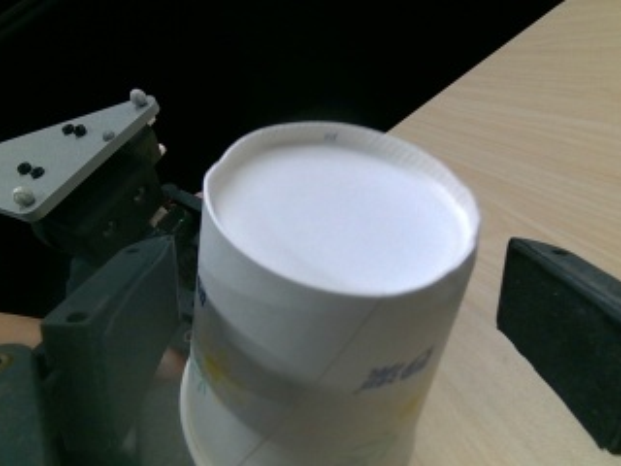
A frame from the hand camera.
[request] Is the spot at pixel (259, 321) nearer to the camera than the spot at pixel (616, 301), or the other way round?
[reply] The spot at pixel (616, 301).
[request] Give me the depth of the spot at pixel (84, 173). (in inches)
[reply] 5.6 in.
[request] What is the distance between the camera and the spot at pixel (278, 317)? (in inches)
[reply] 3.7 in.
